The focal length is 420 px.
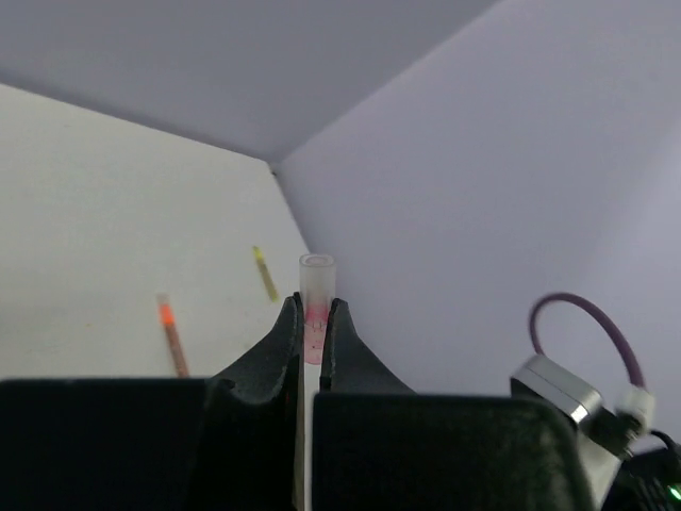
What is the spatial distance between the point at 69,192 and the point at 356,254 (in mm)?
563

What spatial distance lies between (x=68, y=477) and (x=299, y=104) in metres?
0.830

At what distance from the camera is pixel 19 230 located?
1.331 feet

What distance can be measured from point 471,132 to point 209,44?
499 mm

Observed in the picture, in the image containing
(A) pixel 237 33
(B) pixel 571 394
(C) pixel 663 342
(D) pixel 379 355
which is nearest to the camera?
(B) pixel 571 394

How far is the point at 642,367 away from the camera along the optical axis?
69.9 cm

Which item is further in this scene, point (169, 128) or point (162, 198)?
point (169, 128)

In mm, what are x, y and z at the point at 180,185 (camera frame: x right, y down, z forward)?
(-245, -112, 642)

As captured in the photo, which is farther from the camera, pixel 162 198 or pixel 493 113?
pixel 493 113

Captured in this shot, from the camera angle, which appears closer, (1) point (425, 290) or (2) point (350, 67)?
(2) point (350, 67)

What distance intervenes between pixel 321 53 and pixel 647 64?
540 mm

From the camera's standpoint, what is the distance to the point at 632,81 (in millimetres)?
693

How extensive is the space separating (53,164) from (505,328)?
2.478 ft

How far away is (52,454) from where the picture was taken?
32 mm

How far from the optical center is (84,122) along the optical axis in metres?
0.538

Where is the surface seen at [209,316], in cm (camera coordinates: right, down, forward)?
(-17.6, 7.9, 56.4)

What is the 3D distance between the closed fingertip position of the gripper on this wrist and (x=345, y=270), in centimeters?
77.3

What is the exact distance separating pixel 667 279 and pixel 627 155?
8.52 inches

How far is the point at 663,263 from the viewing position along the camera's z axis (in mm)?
682

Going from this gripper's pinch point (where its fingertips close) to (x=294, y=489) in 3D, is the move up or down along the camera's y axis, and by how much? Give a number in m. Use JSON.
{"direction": "down", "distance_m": 0.026}

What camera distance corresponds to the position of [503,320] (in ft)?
2.582

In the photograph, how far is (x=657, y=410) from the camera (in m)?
0.693

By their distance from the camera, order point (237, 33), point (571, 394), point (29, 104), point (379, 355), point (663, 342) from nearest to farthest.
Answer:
point (571, 394), point (29, 104), point (237, 33), point (663, 342), point (379, 355)

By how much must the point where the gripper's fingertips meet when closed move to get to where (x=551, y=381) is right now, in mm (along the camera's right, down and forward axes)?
(121, 49, 75)

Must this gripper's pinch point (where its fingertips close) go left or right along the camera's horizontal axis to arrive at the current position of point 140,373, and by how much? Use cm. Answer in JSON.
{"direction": "left", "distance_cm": 20.6}

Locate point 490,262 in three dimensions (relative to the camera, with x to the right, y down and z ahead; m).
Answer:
(0.289, 0.008, 0.796)

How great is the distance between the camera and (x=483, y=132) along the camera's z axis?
2.606 feet
